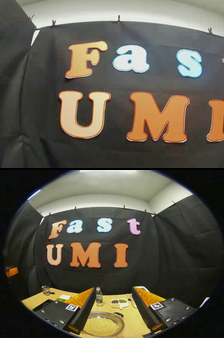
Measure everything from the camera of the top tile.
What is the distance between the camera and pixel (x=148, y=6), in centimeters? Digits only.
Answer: 121.6
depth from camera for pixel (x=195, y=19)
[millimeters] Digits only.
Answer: 1106
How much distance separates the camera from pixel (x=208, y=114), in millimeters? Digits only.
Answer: 718
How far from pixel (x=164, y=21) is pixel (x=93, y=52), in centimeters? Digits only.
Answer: 69.7
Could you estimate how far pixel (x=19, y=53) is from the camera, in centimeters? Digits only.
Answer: 86.6
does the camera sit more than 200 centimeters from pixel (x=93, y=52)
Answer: no
